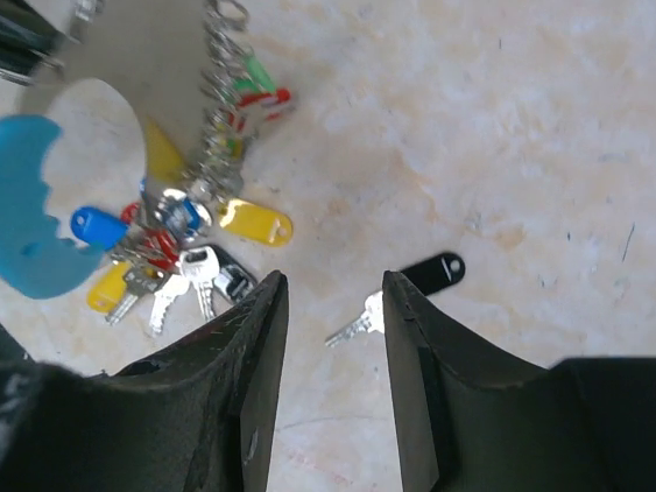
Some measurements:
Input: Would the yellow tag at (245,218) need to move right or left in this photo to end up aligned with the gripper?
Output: Right
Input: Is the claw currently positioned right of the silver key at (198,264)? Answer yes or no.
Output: Yes
